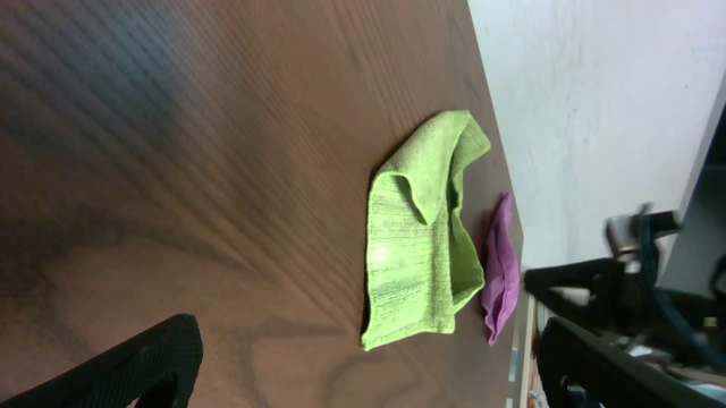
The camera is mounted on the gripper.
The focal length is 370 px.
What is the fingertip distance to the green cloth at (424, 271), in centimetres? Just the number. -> 30.6
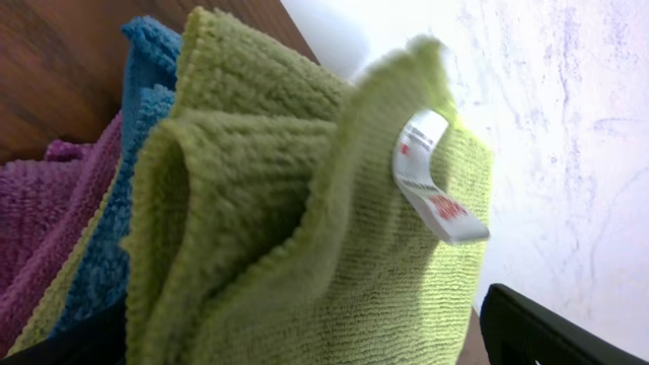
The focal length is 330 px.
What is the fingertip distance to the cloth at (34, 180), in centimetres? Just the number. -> 10.1
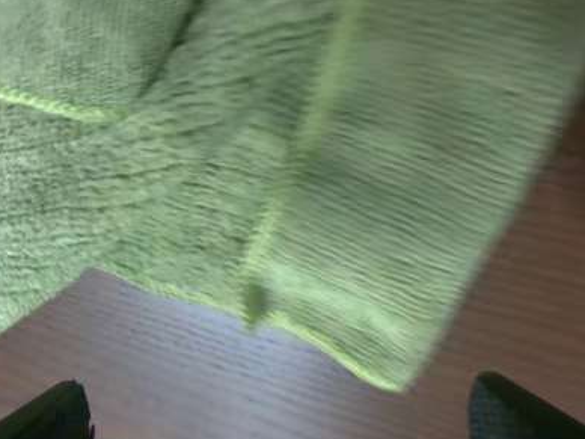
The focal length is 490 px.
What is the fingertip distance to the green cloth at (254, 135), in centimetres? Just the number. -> 7.6
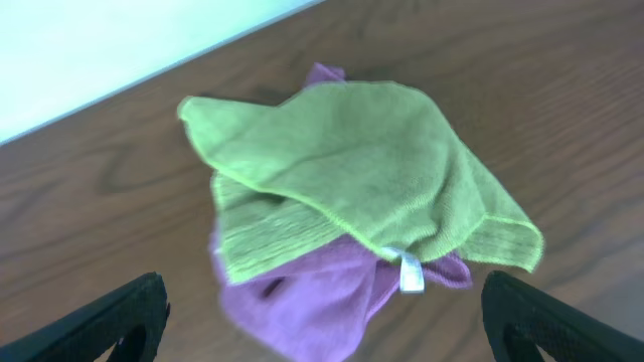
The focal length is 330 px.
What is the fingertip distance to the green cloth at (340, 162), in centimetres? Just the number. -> 16.3
